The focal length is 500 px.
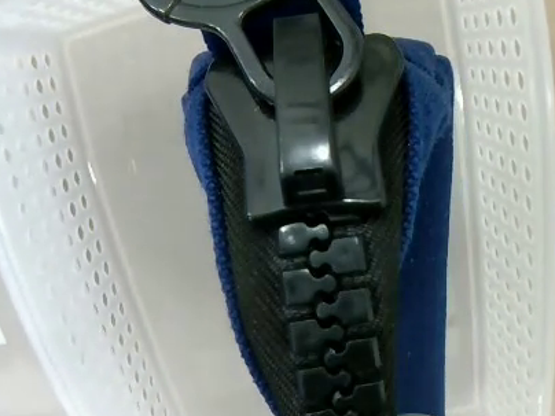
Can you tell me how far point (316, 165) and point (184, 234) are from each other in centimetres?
19.1

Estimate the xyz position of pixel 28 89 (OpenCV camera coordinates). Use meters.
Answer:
(-0.111, -0.054, 0.199)

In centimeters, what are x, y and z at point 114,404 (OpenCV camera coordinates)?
(-8.4, 9.7, 22.9)

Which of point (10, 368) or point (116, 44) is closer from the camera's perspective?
point (116, 44)

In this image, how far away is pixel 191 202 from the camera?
0.25m

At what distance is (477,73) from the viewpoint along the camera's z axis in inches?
7.85

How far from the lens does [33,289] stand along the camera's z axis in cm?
19.0

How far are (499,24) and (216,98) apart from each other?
13.8 centimetres

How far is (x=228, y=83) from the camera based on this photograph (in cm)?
8.2

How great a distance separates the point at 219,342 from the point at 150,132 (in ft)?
0.39

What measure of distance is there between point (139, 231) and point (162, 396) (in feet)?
0.33

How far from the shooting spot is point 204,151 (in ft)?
0.29

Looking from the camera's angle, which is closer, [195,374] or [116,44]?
[116,44]

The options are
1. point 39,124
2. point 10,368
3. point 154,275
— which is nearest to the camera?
point 39,124

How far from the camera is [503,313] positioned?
0.732ft

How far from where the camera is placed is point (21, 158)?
7.60 inches

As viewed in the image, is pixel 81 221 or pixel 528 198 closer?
pixel 528 198

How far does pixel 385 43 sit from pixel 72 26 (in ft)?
0.60

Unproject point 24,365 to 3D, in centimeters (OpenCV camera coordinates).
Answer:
(-16.7, 9.8, 28.4)

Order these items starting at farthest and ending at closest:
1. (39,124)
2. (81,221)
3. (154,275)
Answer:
(154,275), (81,221), (39,124)

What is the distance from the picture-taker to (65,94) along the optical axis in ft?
0.74

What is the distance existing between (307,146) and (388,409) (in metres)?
0.04

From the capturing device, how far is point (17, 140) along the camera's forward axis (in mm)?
191
